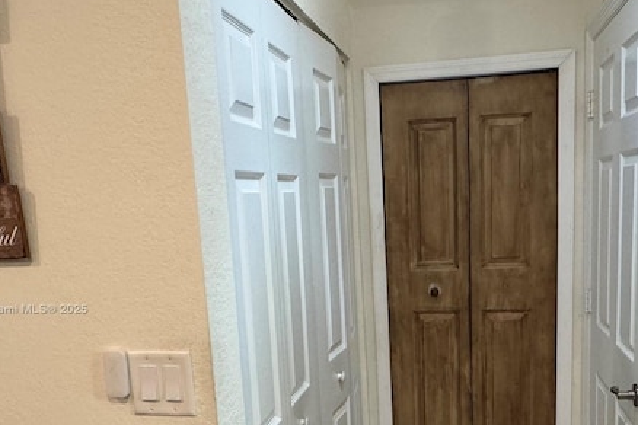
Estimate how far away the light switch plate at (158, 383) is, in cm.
118.6
